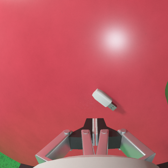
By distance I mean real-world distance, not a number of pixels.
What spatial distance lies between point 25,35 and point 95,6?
0.363 ft

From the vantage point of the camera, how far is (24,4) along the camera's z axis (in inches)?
5.45

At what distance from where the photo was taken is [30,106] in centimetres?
22.4

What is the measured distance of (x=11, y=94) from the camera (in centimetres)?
22.5

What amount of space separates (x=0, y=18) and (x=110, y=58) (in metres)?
0.198

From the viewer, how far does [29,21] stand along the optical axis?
0.149 meters

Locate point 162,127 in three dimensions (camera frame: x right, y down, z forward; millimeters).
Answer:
(132, 74, 168)

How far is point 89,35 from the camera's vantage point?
0.456 feet

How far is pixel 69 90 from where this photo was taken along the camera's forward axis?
181 millimetres

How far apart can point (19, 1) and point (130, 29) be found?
164mm

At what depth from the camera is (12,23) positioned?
0.513ft

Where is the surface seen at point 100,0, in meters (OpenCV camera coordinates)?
(0.018, -0.096, 0.117)

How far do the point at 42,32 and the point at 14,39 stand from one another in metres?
0.057

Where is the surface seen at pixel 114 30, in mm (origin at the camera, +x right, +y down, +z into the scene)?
(35, -62, 129)

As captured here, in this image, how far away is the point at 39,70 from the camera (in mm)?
180

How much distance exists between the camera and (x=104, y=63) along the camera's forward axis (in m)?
0.150

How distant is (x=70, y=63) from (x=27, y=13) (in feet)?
0.330
